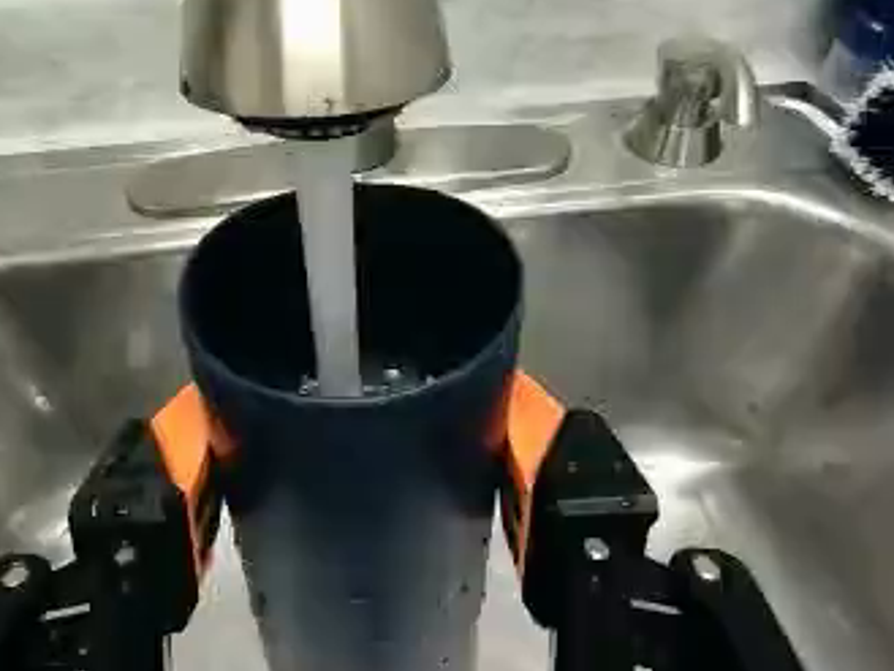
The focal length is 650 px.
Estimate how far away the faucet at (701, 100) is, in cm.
35.7
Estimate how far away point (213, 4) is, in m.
0.12
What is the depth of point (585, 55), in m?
0.43
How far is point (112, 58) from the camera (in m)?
0.41
